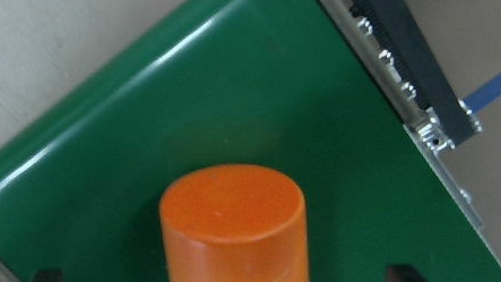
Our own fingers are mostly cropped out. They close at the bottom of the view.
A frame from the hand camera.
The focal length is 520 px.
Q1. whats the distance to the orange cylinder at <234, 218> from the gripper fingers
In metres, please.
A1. 0.019

